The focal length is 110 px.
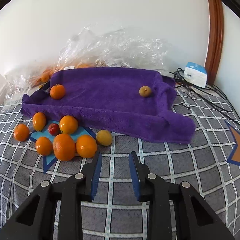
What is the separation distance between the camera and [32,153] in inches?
6.18

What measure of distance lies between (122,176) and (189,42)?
22.73 inches

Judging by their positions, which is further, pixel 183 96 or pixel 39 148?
pixel 183 96

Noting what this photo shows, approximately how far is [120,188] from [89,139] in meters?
0.079

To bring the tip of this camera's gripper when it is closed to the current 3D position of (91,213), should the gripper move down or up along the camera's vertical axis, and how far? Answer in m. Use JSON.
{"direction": "down", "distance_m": 0.068}

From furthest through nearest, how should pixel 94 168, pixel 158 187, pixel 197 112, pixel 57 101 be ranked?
pixel 57 101 > pixel 197 112 > pixel 94 168 > pixel 158 187

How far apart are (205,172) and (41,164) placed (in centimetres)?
26.5

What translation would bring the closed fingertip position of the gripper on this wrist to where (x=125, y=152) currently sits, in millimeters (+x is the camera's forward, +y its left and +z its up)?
(38, -12, -5)

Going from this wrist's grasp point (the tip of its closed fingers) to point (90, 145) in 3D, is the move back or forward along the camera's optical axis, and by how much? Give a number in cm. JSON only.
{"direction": "forward", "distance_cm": 2.2}

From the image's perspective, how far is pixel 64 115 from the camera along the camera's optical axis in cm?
19.5

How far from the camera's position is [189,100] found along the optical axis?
0.252 meters

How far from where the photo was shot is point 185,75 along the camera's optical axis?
340mm

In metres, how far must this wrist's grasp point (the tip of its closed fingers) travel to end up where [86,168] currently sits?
0.049

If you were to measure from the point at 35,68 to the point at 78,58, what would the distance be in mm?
203

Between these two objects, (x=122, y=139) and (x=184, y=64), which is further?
(x=184, y=64)

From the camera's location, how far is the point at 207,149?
14.6cm

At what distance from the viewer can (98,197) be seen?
11.6cm

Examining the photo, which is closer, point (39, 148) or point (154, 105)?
point (39, 148)

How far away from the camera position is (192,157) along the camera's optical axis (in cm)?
14.8

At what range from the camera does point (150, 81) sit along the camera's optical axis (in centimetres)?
29.8

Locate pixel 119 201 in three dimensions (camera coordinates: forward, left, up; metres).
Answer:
(0.112, 0.000, -0.099)

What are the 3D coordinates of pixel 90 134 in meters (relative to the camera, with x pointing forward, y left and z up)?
(0.191, 0.050, -0.025)

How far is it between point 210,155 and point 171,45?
1.297ft

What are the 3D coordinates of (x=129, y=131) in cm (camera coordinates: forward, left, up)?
(18.1, -1.6, -1.7)

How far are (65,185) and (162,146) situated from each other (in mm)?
151

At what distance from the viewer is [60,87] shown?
25.5cm

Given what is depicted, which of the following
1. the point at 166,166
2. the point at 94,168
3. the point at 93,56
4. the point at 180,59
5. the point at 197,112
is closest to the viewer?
the point at 94,168
